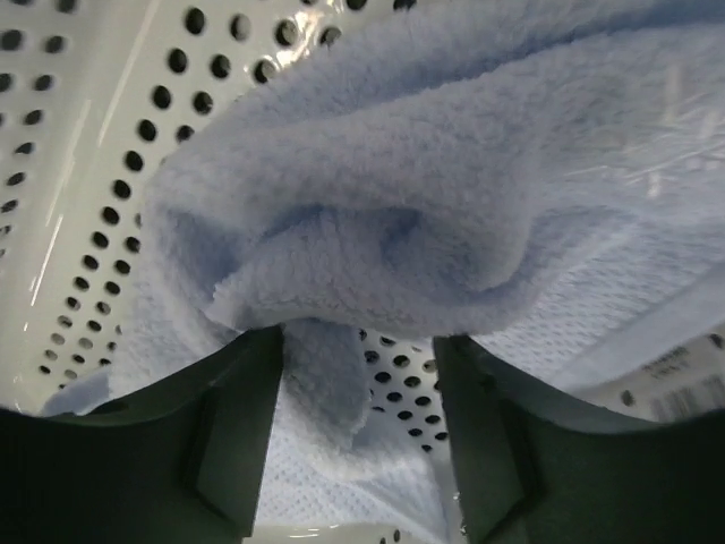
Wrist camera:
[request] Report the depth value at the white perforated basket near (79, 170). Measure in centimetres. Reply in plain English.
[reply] I'd estimate 14.2 centimetres.
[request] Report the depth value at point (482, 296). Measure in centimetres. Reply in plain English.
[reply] I'd estimate 13.8 centimetres.
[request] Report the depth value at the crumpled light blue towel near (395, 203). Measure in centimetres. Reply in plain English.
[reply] I'd estimate 12.2 centimetres.
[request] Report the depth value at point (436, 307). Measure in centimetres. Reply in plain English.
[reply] I'd estimate 13.3 centimetres.
